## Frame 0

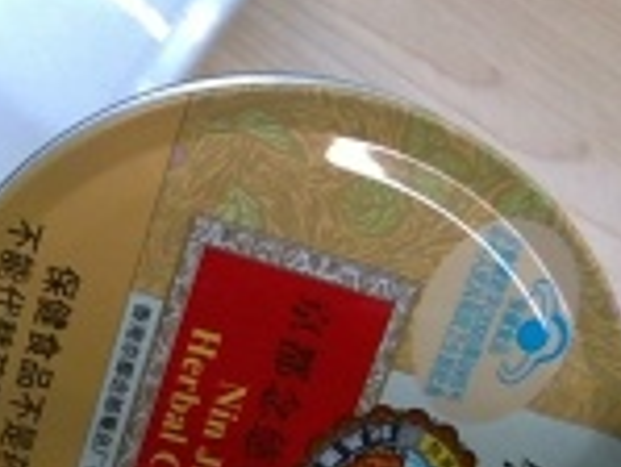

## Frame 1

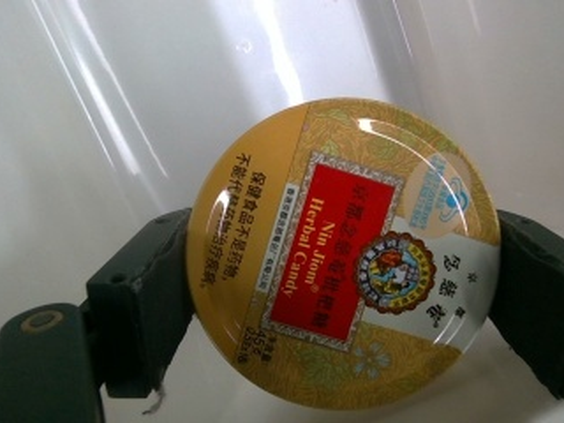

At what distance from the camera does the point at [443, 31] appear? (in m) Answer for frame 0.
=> 0.270 metres
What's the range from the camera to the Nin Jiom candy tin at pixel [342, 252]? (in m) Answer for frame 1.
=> 0.082 metres
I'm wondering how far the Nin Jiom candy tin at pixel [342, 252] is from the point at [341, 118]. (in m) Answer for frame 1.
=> 0.028 metres
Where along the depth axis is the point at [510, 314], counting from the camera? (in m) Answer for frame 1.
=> 0.082 metres
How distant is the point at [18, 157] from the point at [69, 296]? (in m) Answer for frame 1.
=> 0.065 metres
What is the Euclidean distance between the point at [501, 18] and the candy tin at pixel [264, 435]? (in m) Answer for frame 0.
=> 0.215 metres
